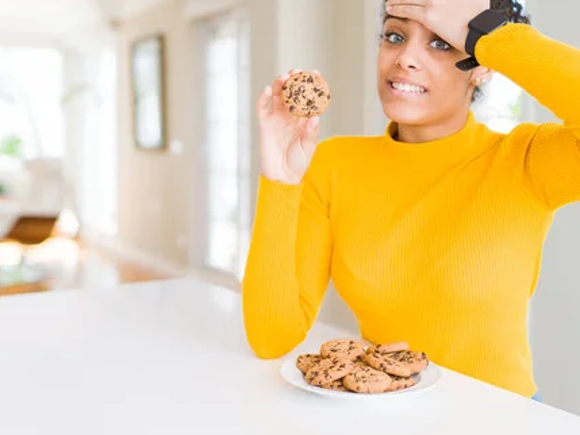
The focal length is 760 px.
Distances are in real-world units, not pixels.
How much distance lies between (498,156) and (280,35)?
334 centimetres

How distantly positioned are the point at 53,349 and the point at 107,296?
1.27ft

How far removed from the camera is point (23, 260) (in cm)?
717

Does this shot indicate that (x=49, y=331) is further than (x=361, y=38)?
No

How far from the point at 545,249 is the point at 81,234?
7084mm

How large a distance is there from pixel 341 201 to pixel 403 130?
0.17 metres

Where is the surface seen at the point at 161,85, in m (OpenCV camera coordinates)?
(-1.16, -1.19, 6.83)

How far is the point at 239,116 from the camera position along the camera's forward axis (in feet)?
19.2

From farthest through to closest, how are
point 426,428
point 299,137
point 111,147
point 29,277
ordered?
point 111,147 → point 29,277 → point 299,137 → point 426,428

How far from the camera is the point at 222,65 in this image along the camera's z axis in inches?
239

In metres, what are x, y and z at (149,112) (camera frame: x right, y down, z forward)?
(-1.32, -0.99, 7.14)

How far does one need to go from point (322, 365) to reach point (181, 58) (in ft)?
18.9

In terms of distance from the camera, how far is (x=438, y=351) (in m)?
1.23

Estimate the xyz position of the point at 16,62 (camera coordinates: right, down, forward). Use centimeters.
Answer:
(-346, -196, 966)

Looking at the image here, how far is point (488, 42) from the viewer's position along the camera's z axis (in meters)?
1.07

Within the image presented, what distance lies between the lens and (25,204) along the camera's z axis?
7.71m

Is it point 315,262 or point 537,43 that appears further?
point 315,262

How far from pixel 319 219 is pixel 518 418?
58 centimetres

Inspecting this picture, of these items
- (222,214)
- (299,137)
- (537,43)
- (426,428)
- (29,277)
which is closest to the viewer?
(426,428)

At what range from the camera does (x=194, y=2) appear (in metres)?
6.10

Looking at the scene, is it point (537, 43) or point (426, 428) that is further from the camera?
point (537, 43)

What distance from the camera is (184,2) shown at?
6.32m

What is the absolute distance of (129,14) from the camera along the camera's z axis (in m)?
7.63
